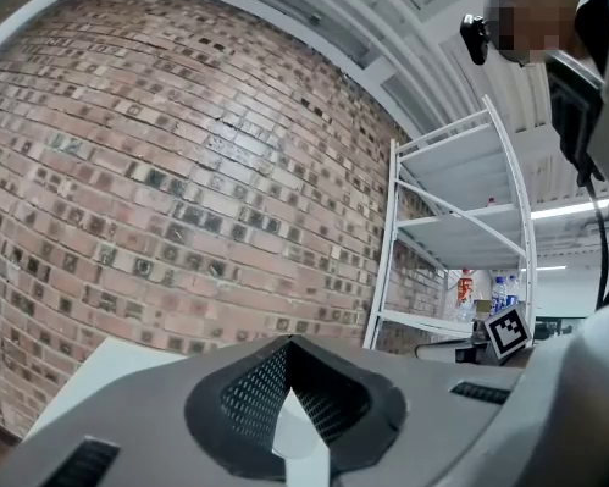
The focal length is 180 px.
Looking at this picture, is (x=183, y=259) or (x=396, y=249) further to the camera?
(x=396, y=249)

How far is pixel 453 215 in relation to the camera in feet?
2.093

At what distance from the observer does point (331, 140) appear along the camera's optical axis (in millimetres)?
782

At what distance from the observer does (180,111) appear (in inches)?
17.46

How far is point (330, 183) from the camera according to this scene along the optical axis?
0.752m

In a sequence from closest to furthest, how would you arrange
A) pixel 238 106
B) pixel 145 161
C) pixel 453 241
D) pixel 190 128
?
pixel 145 161, pixel 190 128, pixel 238 106, pixel 453 241

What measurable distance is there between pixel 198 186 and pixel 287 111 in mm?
493

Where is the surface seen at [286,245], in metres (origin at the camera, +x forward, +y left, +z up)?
(0.621, 0.062, -0.008)

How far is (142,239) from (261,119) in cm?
58.1

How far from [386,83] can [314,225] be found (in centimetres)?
140.7

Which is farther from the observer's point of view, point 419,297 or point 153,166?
point 419,297

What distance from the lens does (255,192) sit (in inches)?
22.64

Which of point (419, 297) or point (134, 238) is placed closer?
point (134, 238)

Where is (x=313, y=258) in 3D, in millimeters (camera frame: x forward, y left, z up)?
(677, -32, -54)

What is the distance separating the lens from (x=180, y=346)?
1.366 feet

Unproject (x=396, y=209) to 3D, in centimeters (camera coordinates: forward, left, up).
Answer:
(89.0, -47.1, 17.3)

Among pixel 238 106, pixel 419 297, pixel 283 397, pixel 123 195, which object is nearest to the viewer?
pixel 283 397

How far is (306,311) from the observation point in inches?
25.51

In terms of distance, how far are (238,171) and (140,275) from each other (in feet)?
1.388

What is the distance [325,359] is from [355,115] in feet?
3.886

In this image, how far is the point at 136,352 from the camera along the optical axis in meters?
0.321

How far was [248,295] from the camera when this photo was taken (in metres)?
0.539

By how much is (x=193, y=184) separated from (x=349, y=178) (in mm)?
654
